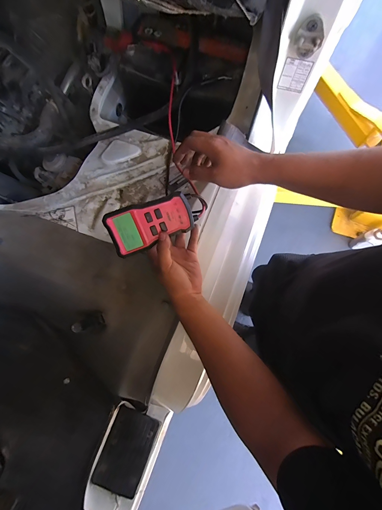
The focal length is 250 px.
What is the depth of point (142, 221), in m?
0.42
